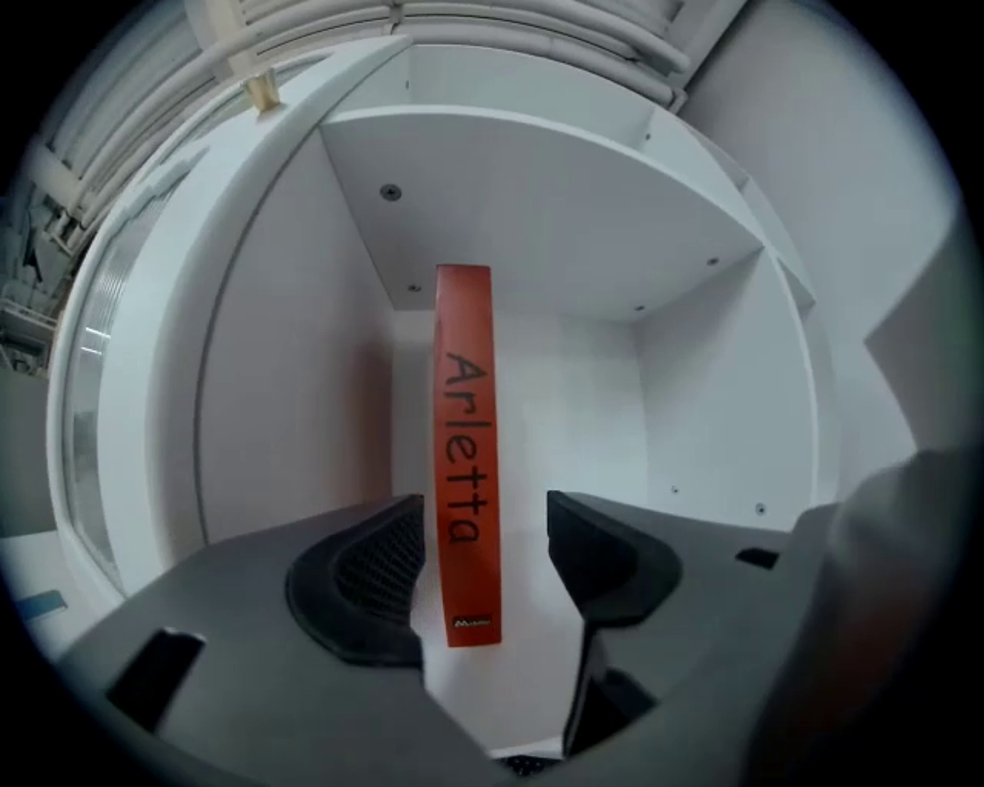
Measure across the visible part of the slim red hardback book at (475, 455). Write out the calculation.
Actual size ~ 3.1 cm
Opposite edges: (435, 457), (497, 455)
Apparent size = sqrt((497 - 435)**2 + (457 - 455)**2) = 62 px
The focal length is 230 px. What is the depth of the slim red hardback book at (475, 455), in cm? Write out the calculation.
Distance = focal length * actual size / apparent size = 230 * 3.1 / 62 = 11.5 cm
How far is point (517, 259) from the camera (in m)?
0.208
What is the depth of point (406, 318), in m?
0.287
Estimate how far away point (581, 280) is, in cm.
24.1
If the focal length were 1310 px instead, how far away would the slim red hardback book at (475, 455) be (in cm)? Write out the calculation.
Distance = focal length * actual size / apparent size = 1310 * 3.1 / 62 = 65.5 cm
